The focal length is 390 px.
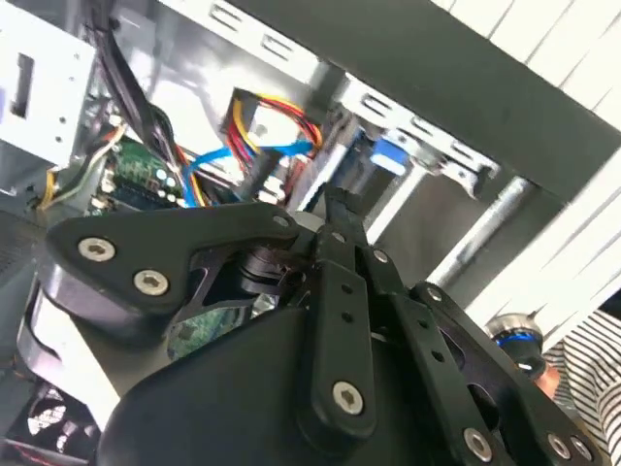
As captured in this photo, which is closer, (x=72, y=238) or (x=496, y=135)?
(x=72, y=238)

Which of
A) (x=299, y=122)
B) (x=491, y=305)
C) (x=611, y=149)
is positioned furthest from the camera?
(x=491, y=305)

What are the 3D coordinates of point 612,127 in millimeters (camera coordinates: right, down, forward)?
(130, -44, 162)

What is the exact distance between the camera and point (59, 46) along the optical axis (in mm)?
158

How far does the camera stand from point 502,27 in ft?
0.99

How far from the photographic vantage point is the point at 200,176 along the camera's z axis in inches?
11.63

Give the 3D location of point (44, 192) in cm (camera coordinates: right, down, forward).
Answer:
(-25.0, -3.6, 36.0)

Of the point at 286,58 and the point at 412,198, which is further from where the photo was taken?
the point at 412,198

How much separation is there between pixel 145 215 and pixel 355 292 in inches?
2.02

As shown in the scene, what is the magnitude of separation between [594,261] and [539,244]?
0.07 metres

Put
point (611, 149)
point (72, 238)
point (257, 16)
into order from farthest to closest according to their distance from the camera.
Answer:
point (611, 149), point (257, 16), point (72, 238)

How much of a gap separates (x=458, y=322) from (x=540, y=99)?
0.11 m

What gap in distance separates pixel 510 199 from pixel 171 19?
24.3 cm

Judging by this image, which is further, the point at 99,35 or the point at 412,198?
the point at 412,198

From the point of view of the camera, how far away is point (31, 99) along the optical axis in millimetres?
169

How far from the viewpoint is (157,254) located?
78 millimetres

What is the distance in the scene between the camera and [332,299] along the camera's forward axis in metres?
0.08

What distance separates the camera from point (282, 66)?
0.16 m

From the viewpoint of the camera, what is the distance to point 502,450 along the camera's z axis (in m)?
0.07

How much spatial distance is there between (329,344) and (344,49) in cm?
11.9

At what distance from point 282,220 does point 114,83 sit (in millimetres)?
155

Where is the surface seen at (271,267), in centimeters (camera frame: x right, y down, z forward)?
(-1.1, 1.0, 10.9)

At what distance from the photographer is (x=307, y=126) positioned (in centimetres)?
23.5
